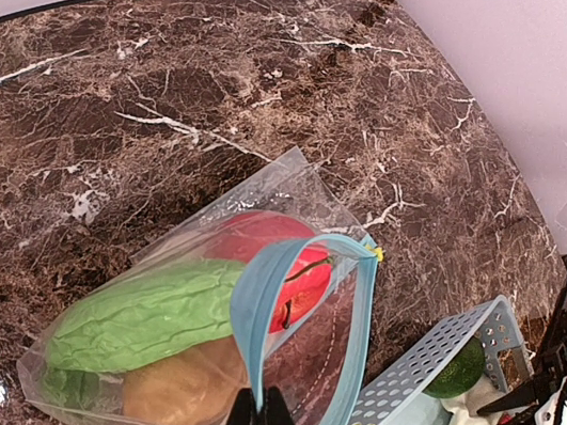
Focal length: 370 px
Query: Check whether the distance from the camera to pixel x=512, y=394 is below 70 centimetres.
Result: Yes
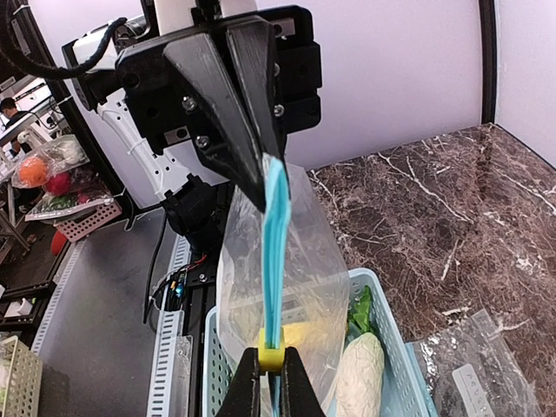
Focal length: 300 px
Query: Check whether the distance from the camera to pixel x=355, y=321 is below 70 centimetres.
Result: Yes
